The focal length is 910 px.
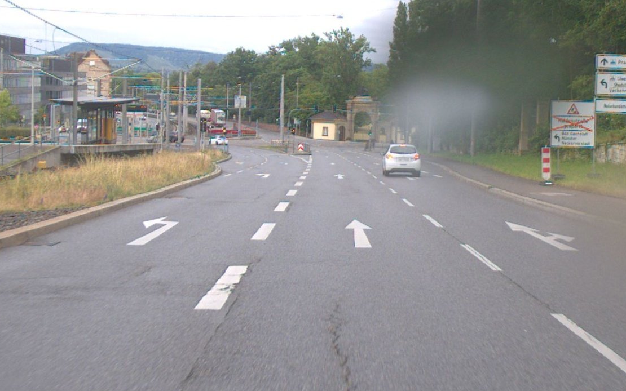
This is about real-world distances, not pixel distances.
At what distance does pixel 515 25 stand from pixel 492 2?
21.1ft

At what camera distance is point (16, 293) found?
9522 mm

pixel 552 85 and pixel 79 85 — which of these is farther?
pixel 552 85

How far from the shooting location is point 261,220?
18.3 metres

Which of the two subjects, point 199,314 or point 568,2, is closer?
point 199,314

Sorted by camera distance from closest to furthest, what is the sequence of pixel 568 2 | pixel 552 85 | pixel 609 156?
pixel 609 156 < pixel 568 2 < pixel 552 85

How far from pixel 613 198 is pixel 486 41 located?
45.8 meters

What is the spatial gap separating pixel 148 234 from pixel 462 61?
191 ft

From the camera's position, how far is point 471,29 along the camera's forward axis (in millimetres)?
75277

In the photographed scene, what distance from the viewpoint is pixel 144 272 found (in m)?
11.0

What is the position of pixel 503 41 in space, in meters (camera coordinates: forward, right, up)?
(69.14, 14.75, 11.37)

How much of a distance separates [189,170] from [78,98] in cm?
2413

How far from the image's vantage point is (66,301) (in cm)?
895

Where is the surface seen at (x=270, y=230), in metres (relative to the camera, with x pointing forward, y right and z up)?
(16.36, -0.75, -0.58)

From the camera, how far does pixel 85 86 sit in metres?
60.5

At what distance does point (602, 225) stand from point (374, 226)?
4.46 metres

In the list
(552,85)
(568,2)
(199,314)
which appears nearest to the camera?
(199,314)

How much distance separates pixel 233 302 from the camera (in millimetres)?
8903

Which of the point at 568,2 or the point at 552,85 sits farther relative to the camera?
the point at 552,85

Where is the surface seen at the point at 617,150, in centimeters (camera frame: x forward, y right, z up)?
(3972, 1355, 188)

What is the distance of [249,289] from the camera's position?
32.1ft

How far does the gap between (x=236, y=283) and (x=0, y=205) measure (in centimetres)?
1228

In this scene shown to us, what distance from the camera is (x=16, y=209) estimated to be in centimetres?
2014
